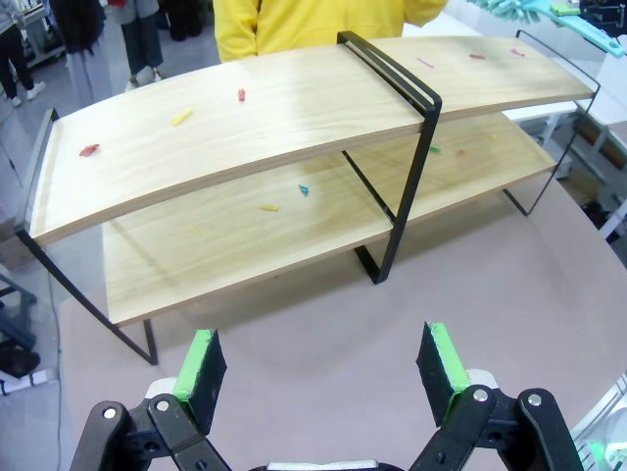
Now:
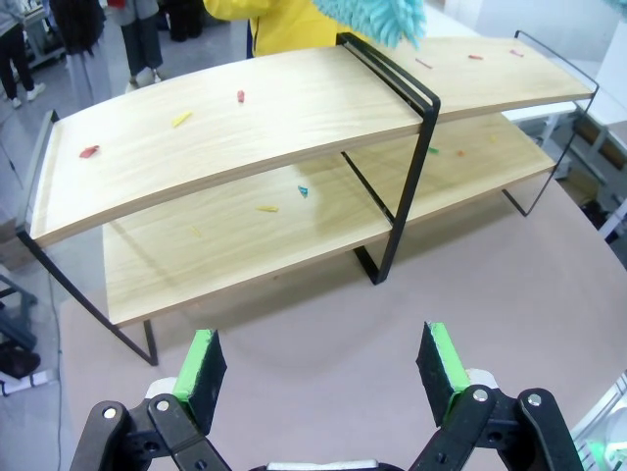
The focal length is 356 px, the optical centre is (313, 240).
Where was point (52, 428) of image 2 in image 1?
[52, 427]
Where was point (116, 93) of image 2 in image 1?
[116, 92]
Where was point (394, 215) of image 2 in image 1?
[395, 214]
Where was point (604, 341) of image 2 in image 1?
[605, 342]
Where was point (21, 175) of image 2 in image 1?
[20, 173]
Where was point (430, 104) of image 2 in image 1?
[432, 103]
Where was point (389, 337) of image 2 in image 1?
[390, 336]
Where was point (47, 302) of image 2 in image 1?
[47, 301]
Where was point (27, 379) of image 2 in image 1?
[27, 378]
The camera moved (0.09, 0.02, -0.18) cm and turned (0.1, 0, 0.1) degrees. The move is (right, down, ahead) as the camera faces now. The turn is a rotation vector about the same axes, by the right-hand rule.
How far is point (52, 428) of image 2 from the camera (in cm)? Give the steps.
Match in image 1: (52, 427)
Lens distortion: too large to triangulate
Depth by eye: about 111.5 cm
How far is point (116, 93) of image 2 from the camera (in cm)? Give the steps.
Match in image 1: (116, 92)
Lens distortion: too large to triangulate
Depth by eye: about 238.3 cm
